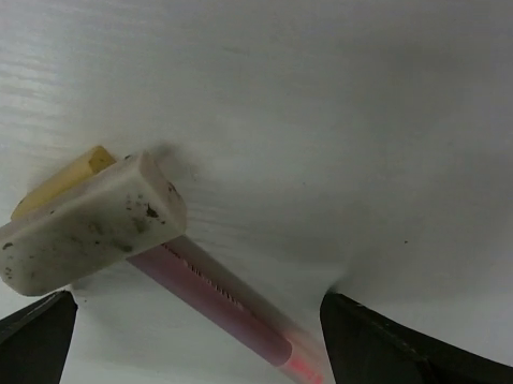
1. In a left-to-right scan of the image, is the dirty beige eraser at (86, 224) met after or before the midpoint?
before
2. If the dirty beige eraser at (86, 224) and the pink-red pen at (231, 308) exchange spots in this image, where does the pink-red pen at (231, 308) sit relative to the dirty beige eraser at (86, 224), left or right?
left
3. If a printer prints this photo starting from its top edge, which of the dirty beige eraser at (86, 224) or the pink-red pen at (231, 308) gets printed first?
the dirty beige eraser
